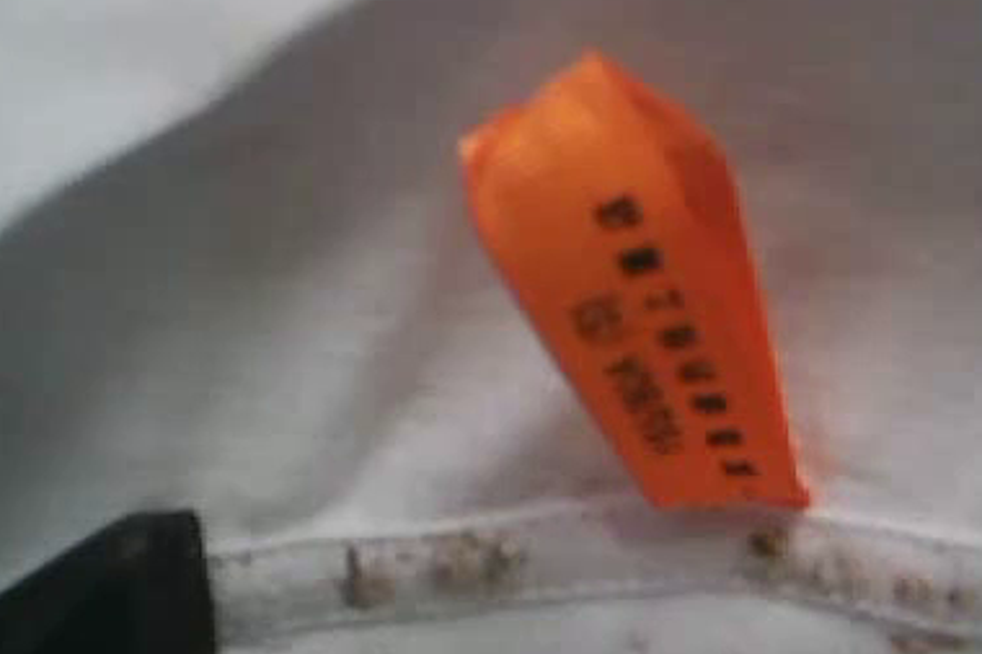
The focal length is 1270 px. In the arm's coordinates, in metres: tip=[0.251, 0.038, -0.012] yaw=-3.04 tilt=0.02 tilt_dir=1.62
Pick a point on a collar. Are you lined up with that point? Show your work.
Collar: pixel (686, 577)
Spot straight below the gripper: (697, 612)
Gap right in the image ≈ -0.002 m
Gap up in the image ≈ 0.003 m
Image right, in the arm's axes = (cos(yaw), sin(yaw)) = (cos(-3.04), sin(-3.04)) = (-0.995, -0.101)
Image up, in the arm's axes = (-sin(yaw), cos(yaw)) = (0.101, -0.995)
Move = gap right × image right + gap up × image up = -0.002 × (-0.995, -0.101) + 0.003 × (0.101, -0.995) = (0.002, -0.003) m
New position = tip + move = (0.251, 0.038) + (0.002, -0.003) = (0.253, 0.035) m
Distance to move = √(0.002² + (-0.003)²) = 0.004 m
Lined up (within 0.02 m)? 0.004 < 0.02, so yes
